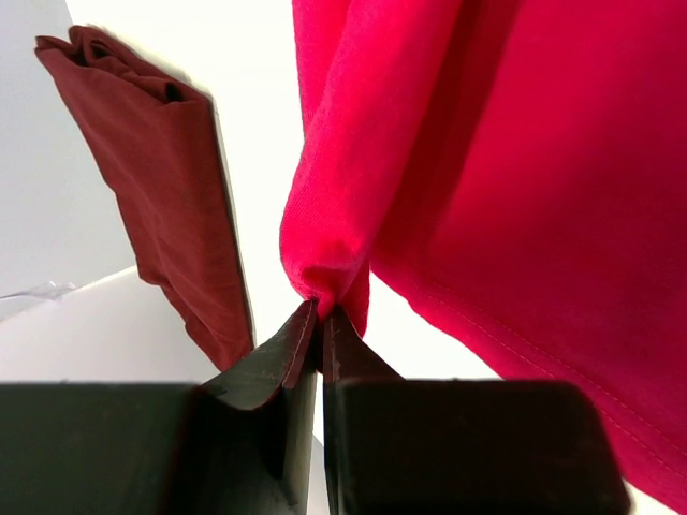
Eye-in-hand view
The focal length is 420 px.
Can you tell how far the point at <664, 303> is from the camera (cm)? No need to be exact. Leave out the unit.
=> 10
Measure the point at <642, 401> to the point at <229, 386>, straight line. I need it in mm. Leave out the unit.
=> 110
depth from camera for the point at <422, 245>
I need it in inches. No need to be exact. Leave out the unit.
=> 6
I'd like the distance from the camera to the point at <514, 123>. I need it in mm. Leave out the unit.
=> 107
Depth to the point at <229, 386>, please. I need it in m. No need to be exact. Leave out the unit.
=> 0.08
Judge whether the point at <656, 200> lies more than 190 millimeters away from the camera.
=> nope
